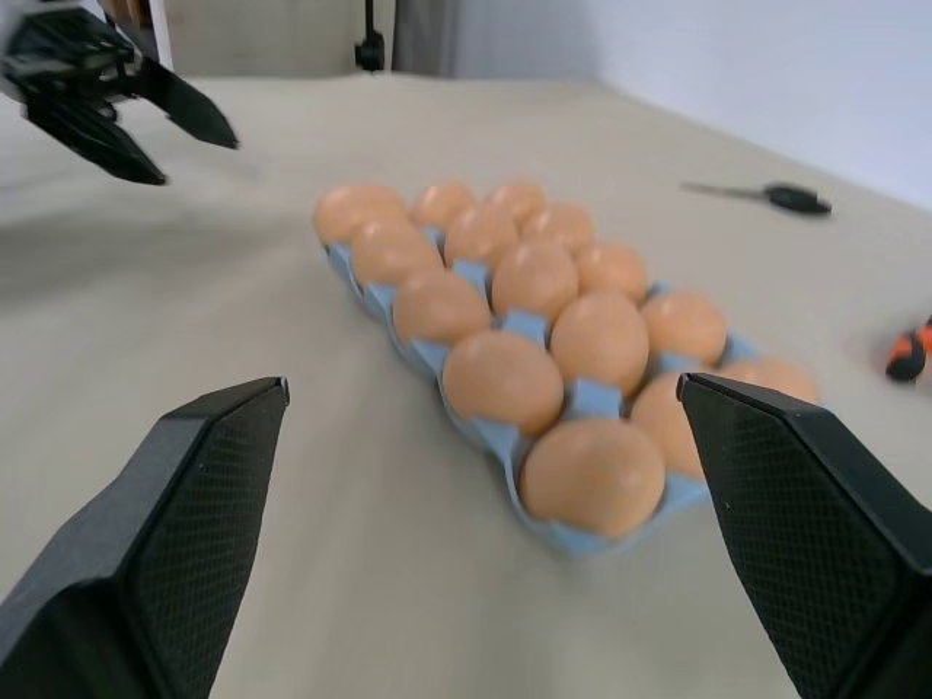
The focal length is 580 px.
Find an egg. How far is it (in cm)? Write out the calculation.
Pixel: (593, 474)
Endpoints: (529, 455), (663, 493)
Size in pixels = √((663 - 529)² + (493 - 455)²) = 139 px
Real size ≈ 4.4 cm
Distance = focal length × real size / size in pixels = 580 × 4.4 / 139 = 18.4 cm
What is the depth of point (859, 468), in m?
0.065
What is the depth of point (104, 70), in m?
0.291
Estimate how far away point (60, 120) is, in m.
0.277
